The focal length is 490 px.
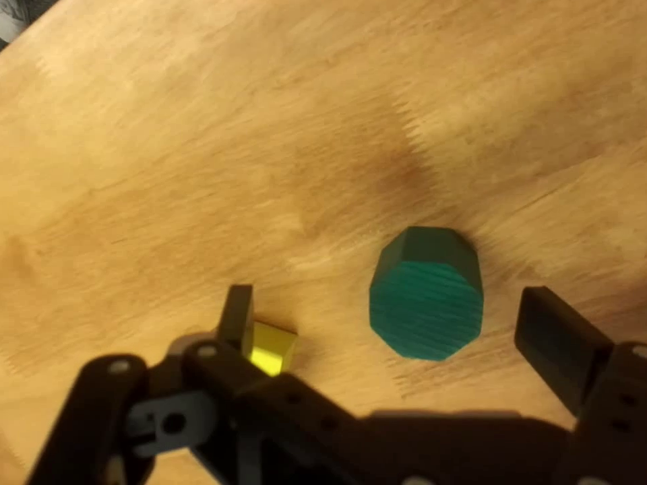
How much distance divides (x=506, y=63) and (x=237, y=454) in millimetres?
150

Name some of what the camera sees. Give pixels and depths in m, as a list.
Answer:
- green block [426, 310]: 0.168 m

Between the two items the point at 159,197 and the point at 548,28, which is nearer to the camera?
the point at 548,28

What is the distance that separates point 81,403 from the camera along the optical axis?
92 mm

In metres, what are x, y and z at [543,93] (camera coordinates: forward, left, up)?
(0.174, -0.074, 0.051)

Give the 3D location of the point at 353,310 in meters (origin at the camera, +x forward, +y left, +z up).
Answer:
(0.220, -0.013, -0.030)

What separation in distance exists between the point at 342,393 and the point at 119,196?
0.466 feet

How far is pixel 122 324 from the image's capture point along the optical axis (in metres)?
0.26

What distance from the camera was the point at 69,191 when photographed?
0.769 feet

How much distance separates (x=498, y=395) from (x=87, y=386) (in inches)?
6.97

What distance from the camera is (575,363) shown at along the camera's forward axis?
0.437 ft

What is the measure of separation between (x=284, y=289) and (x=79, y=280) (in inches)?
4.49

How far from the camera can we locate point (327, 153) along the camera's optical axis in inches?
7.80

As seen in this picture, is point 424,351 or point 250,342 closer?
point 250,342

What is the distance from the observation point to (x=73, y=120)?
0.22 m

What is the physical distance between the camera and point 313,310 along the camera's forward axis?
22.5cm

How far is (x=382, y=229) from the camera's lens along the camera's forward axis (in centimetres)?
20.4

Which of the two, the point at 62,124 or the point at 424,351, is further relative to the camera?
the point at 62,124
